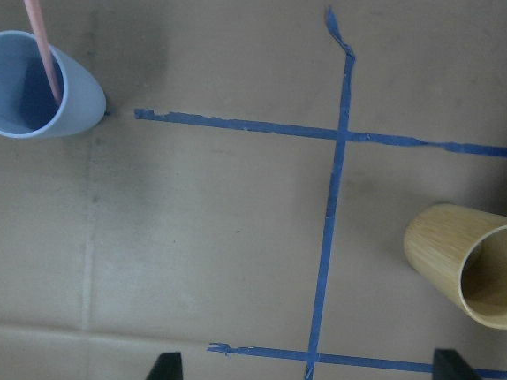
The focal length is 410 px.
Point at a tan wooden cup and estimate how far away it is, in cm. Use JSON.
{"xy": [480, 265], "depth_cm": 40.5}
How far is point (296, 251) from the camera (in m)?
0.428
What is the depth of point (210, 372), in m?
0.447
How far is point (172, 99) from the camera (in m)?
0.407
